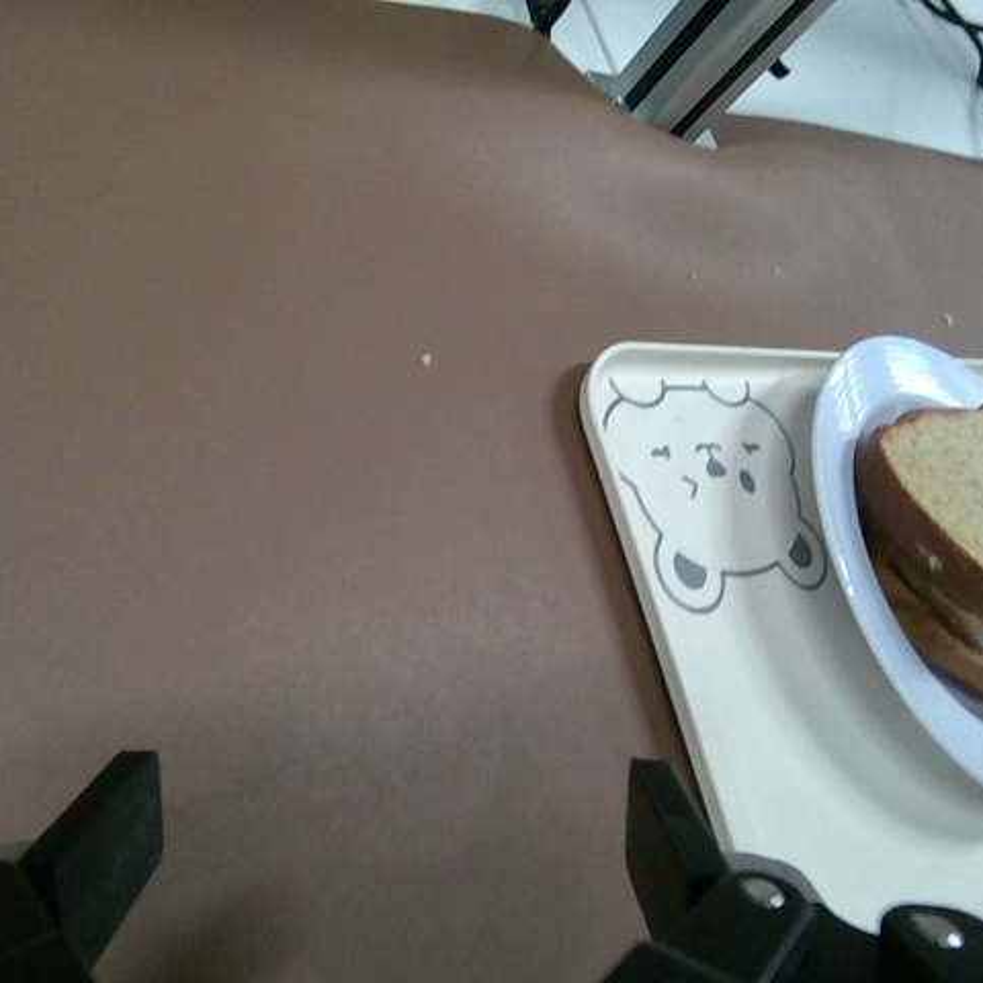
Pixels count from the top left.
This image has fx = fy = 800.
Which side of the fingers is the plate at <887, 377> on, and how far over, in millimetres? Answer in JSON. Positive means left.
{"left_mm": -216}

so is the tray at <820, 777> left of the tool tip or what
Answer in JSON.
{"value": false}

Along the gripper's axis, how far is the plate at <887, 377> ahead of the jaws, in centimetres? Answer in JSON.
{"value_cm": 21.4}

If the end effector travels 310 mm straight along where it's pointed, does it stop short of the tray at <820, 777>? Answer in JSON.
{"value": false}

